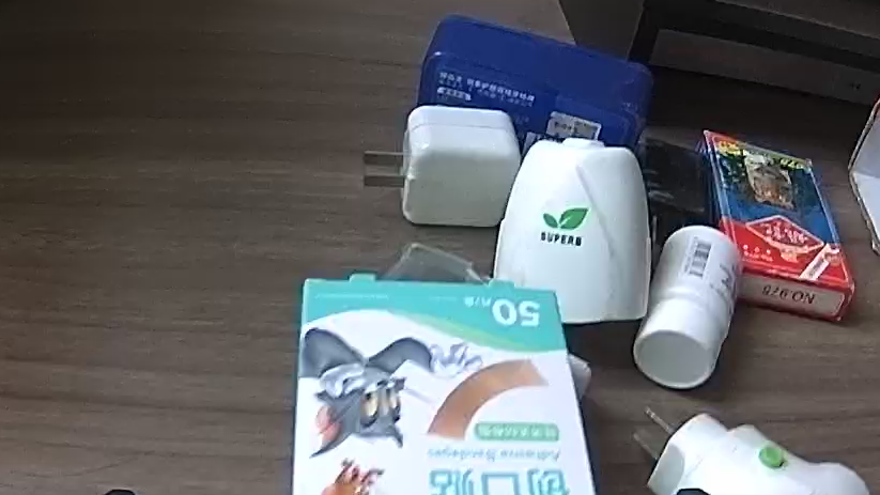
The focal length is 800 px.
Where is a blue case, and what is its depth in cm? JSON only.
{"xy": [557, 89], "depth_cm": 29.1}
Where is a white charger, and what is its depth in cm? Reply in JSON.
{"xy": [456, 171], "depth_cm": 28.9}
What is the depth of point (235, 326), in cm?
27.0
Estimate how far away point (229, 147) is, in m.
0.330
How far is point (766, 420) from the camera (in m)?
0.268
